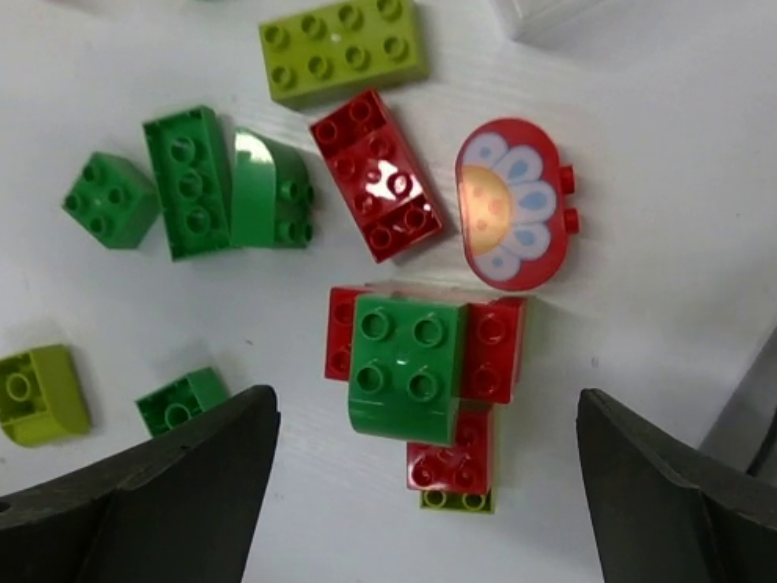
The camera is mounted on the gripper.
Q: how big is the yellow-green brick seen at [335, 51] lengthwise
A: Around 6.6 cm long.
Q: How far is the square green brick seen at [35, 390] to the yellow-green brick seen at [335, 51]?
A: Estimated: 21.2 cm.
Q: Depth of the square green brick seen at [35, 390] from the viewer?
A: 29.1 cm from the camera.
